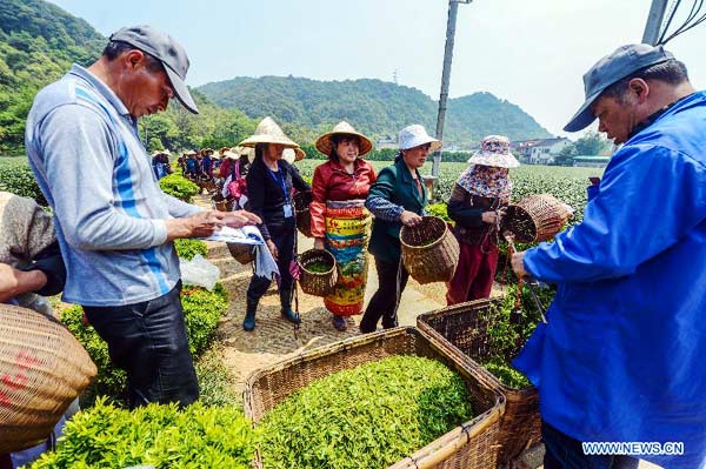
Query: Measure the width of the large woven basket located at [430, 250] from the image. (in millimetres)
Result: Approximately 340 millimetres
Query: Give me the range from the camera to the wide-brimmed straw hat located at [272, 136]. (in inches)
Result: Approximately 113.4 inches
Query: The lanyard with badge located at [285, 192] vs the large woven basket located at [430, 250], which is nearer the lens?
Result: The large woven basket
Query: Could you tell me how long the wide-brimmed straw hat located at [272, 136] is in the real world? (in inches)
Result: Approximately 15.0 inches
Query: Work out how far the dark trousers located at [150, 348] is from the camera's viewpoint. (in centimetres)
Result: Approximately 143.5 centimetres
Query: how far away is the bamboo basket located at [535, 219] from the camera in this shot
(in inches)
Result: Approximately 85.3 inches
